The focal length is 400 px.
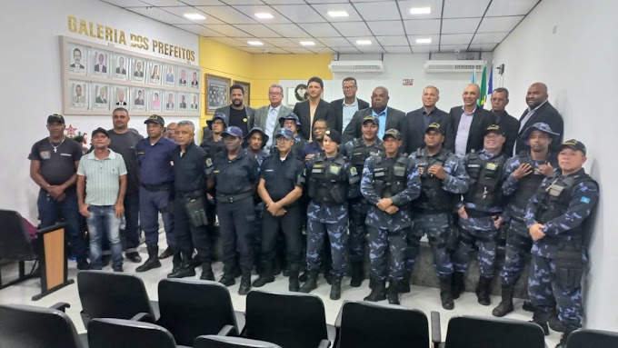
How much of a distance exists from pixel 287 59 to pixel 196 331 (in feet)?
29.3

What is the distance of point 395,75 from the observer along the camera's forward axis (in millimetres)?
9664

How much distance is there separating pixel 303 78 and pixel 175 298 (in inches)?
342

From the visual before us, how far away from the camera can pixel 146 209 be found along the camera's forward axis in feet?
13.5

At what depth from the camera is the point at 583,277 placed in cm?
302

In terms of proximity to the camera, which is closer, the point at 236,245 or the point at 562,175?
the point at 562,175

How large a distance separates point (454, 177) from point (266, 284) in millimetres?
2049

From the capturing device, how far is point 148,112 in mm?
6719

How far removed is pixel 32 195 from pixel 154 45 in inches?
129

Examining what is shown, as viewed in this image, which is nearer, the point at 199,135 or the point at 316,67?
the point at 199,135

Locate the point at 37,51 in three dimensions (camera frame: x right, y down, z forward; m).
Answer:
(-3.15, -1.43, 4.68)

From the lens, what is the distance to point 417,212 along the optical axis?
3.54m

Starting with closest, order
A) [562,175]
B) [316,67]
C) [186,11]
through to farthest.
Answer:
[562,175]
[186,11]
[316,67]

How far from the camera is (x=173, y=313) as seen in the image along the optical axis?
7.23 feet

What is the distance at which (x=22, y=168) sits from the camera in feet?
14.8

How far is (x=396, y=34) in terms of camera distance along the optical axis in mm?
7344

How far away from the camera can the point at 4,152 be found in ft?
14.2

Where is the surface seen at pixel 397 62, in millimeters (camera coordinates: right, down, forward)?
(2113, -2665, 9609)

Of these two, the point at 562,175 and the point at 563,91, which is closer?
the point at 562,175

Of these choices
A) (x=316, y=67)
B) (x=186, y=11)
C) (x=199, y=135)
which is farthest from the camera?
(x=316, y=67)

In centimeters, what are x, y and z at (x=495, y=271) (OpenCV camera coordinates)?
(171, 89, 369)

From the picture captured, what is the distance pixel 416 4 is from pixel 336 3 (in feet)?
3.51

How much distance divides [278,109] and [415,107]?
5.75 metres
